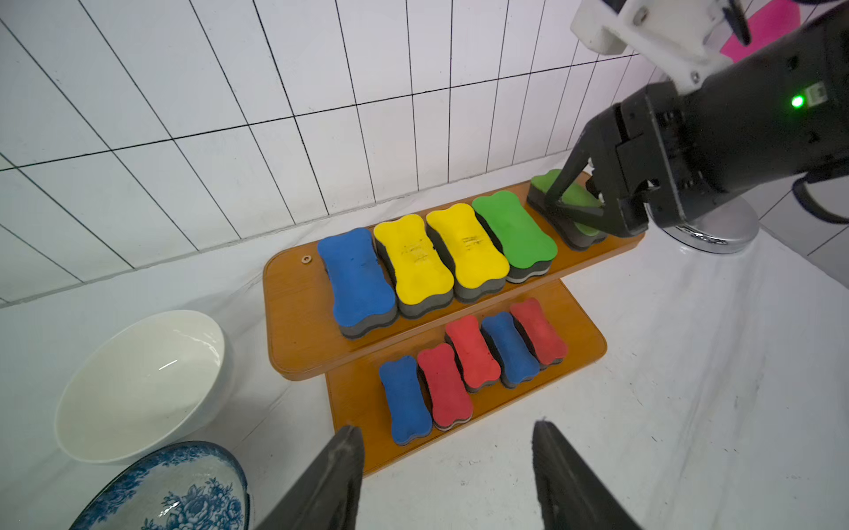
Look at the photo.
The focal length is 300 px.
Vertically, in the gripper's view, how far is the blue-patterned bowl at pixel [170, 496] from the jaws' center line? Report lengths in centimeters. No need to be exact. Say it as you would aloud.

Seventeen centimetres down.

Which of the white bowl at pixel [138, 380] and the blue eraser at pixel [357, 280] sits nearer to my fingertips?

The blue eraser.

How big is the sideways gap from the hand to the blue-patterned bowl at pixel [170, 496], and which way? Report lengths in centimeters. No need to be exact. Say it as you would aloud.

Twenty-one centimetres to the left.

